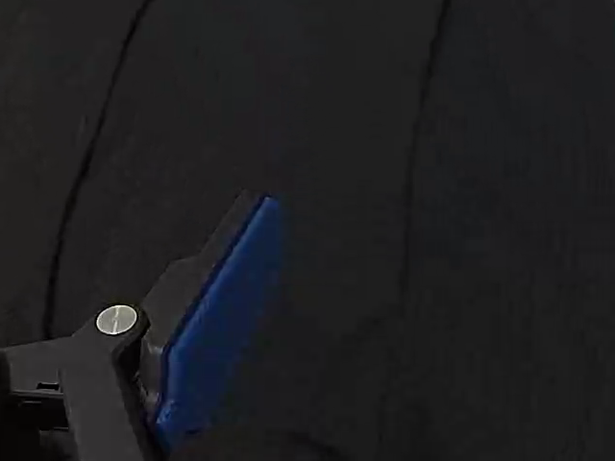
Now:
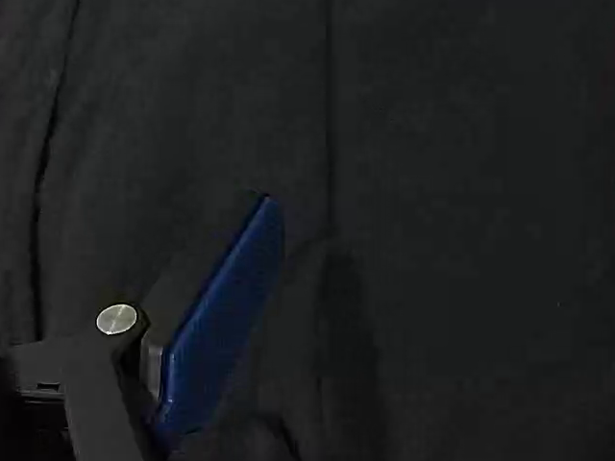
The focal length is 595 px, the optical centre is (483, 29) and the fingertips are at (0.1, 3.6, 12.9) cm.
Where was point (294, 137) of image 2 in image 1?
[366, 240]
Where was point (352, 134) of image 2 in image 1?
[421, 248]
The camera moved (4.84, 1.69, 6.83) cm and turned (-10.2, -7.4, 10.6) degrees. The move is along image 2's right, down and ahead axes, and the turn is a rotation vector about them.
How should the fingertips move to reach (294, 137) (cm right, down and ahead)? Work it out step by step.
Same point in image 1: (366, 240)
Lens distortion: large, but it has little effect on this depth
Corrected for the turn = (366, 240) rotated by (10.2, 7.4, -10.6) degrees = (476, 135)
Shift in x = 476 - 294 = 182 px
Pixels from centre = 476 - 483 = -7 px
Depth = (focal length * move right - pixels from centre * move ahead) / shift = (595 * 4.84 - (-7) * 6.83) / 182 = (2879.8 - (-47.81)) / 182 = 2927.61 / 182 = 16.1 cm
Right of the camera ≈ -5.4 cm
Down from the camera ≈ 3.1 cm
Offset = (right, down, depth) - fingertips = (-5.4, 3.1, 16.1) - (0.1, 3.6, 12.9) = (-5.5, -0.5, 3.2) cm
Between the fingers? no
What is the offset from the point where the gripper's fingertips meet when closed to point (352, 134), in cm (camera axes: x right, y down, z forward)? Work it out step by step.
Same point in image 1: (421, 248)
Lens distortion: small
Corrected for the turn = (421, 248) rotated by (10.2, 7.4, -10.6) degrees = (529, 135)
Shift in x = 529 - 352 = 177 px
Pixels from centre = 529 - 483 = 46 px
Depth = (focal length * move right - pixels from centre * move ahead) / shift = (595 * 4.84 - 46 * 6.83) / 177 = (2879.8 - 314.18) / 177 = 2565.62 / 177 = 14.5 cm
Right of the camera ≈ -3.3 cm
Down from the camera ≈ 2.7 cm
Offset = (right, down, depth) - fingertips = (-3.3, 2.7, 14.5) - (0.1, 3.6, 12.9) = (-3.4, -0.9, 1.6) cm
Between the fingers? no
